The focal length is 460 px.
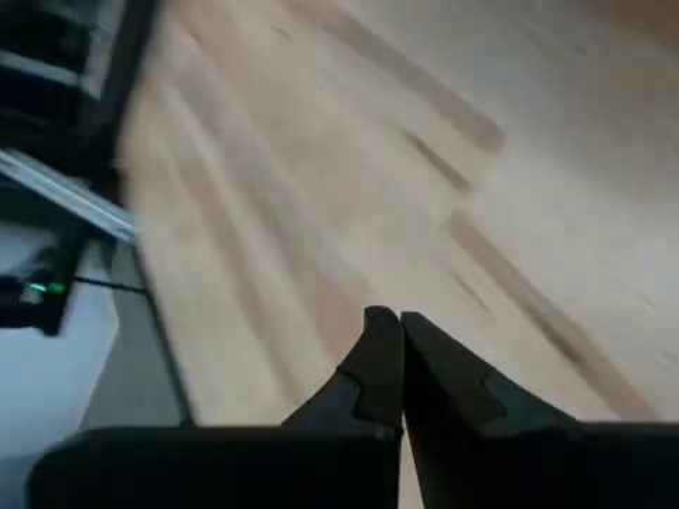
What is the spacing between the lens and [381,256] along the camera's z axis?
0.205 metres

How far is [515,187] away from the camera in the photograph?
160 mm

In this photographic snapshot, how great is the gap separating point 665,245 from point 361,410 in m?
0.111

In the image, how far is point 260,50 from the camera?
0.978ft

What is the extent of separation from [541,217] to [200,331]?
0.254m

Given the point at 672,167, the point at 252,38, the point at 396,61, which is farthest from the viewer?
the point at 252,38

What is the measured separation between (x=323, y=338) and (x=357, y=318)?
27mm

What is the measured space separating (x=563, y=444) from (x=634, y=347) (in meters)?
0.113

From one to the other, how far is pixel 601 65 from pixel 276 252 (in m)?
0.183

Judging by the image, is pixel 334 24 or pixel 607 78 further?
pixel 334 24

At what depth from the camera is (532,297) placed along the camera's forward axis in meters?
0.152

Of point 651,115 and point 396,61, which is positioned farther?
point 396,61

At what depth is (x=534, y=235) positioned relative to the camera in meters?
0.153

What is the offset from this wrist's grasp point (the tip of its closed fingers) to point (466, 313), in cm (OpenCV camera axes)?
(3.2, 0.3, 6.2)

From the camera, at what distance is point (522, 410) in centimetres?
6.1

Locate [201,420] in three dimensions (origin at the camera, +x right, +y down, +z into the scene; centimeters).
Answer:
(-9.5, 11.5, 32.0)

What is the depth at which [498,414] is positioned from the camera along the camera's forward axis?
0.060 metres

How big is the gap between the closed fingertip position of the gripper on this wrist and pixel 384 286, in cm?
9.4

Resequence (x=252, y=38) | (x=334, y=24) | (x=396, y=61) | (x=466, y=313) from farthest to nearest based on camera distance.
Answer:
1. (x=252, y=38)
2. (x=334, y=24)
3. (x=396, y=61)
4. (x=466, y=313)

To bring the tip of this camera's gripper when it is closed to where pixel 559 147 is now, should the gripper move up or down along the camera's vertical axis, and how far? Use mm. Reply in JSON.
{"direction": "up", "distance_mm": 54}

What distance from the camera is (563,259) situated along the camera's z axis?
0.477 feet

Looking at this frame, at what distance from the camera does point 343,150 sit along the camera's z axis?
9.05 inches

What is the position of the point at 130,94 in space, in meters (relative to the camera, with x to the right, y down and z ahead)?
(-0.215, -0.166, 0.482)

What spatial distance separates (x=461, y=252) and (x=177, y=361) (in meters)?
0.261

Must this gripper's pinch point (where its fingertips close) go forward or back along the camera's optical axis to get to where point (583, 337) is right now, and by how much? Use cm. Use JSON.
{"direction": "forward", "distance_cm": 3.1}

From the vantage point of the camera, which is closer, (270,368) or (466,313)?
(466,313)

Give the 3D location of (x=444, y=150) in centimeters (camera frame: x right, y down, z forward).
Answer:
(4.3, -4.2, 18.3)
